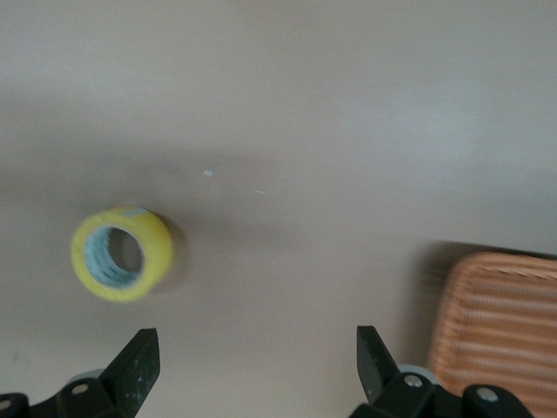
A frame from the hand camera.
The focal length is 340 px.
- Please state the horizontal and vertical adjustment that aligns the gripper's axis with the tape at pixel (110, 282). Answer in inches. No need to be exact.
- 7 inches left, then 2 inches down.
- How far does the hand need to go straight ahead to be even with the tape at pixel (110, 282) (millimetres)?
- 231 millimetres.
